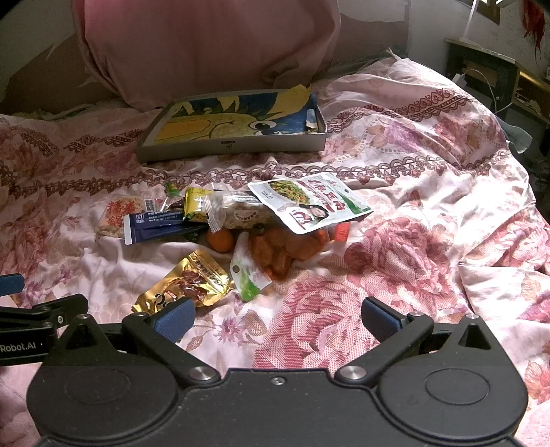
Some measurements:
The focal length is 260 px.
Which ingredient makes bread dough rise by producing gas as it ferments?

Yeast makes bread dough rise.

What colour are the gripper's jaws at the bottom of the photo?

The gripper's jaws are mostly black.

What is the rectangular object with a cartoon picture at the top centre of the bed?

A shallow tray or box

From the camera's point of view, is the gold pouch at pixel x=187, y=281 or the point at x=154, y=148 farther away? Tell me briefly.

The point at x=154, y=148, I'd say.

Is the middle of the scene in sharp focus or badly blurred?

In sharp focus

